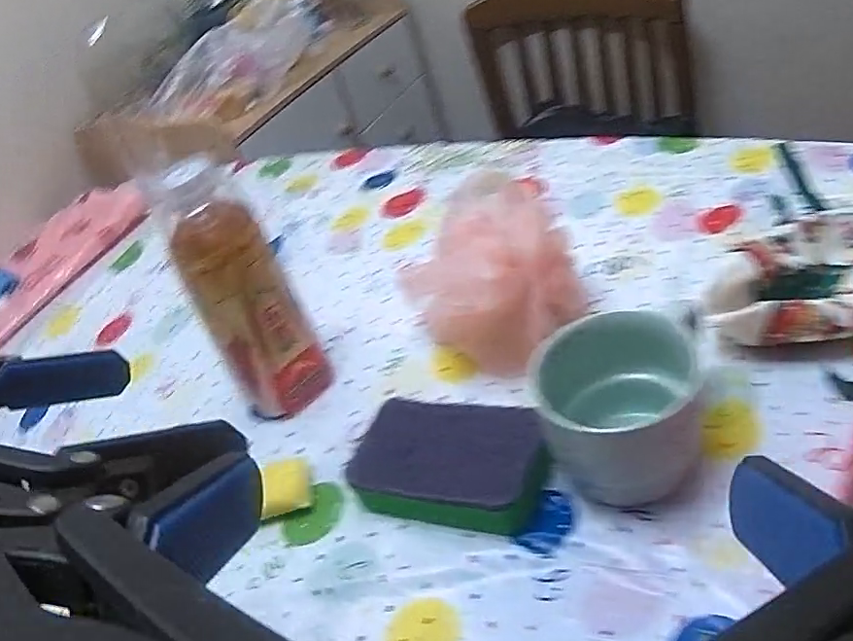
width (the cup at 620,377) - 0.073 metres
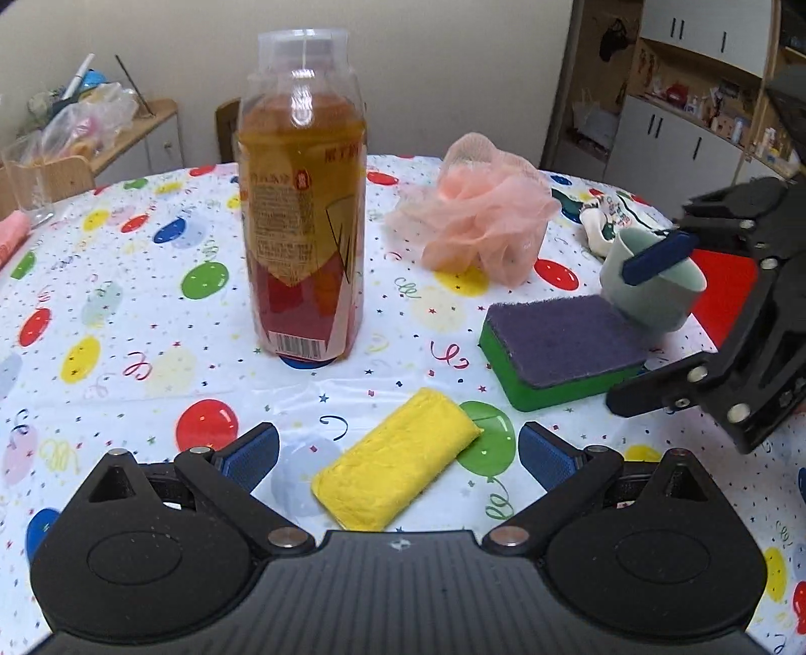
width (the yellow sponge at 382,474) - 0.036 metres
